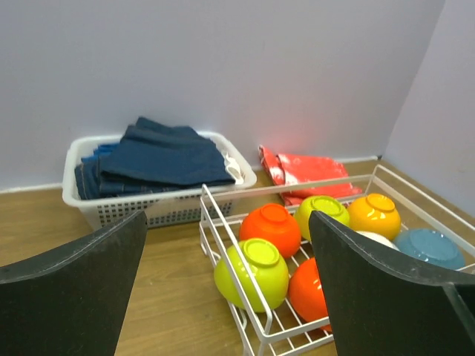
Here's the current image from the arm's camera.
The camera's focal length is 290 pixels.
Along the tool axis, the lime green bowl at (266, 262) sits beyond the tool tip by 8.3 cm.
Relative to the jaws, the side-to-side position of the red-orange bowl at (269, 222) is 5.7 cm to the right.
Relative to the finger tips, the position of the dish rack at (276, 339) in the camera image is lower.
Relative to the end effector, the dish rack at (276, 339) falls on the right.
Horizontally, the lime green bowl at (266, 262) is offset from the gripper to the right.
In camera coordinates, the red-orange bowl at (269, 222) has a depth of 48.1 cm.
